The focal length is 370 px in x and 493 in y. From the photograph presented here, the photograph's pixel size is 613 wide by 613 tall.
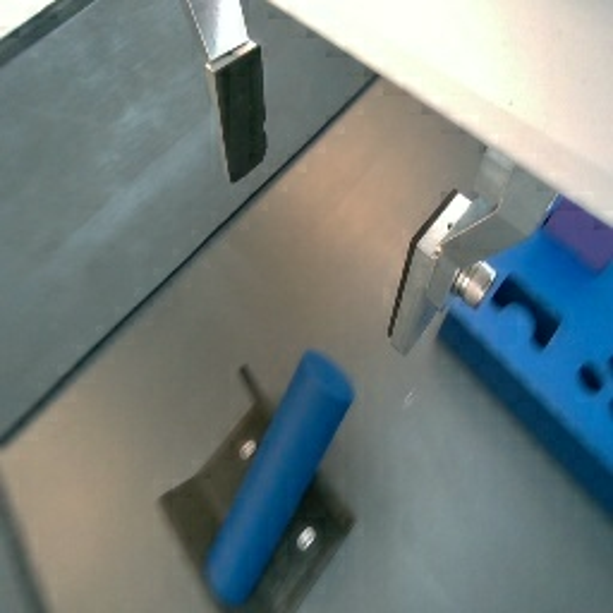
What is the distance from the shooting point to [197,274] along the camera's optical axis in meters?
0.414

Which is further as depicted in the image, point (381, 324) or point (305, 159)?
point (305, 159)

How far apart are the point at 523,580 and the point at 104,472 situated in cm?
36.7

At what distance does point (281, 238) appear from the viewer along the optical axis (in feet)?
1.387

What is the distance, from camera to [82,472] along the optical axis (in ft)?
1.145

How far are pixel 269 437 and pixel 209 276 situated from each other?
7.80 inches

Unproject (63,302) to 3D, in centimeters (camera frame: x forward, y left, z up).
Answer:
(37.2, 23.7, 0.3)

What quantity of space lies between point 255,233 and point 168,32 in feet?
0.591

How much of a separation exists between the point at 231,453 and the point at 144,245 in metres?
0.191

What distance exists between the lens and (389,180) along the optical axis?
438 mm

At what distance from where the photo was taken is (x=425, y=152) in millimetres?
450

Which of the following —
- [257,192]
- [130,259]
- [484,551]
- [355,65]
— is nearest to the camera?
[484,551]

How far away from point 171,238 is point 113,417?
0.150 m

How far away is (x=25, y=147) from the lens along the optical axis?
0.349 metres

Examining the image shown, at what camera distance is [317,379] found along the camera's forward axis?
233mm

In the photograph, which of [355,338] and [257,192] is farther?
[257,192]

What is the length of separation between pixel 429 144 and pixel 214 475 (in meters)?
0.371

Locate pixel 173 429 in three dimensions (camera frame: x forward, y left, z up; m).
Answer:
(0.357, 0.121, -0.089)

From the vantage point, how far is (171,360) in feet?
1.251

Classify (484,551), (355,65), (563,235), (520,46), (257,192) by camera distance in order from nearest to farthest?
(520,46), (484,551), (563,235), (257,192), (355,65)

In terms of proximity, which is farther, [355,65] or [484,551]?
[355,65]

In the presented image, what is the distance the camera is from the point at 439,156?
44.5cm

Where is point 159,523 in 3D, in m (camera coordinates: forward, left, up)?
(0.329, 0.124, -0.144)
